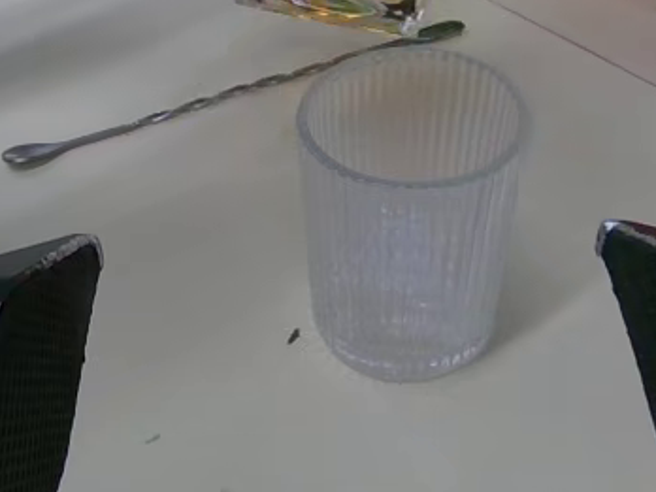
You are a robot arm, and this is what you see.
depth at the point at column 391, row 377:
26 centimetres
depth at the point at column 345, row 340:
26 centimetres
depth at the point at column 415, row 347:
25 centimetres
depth at the point at column 14, row 319:
7 centimetres
depth at the point at column 8, row 89:
39 centimetres
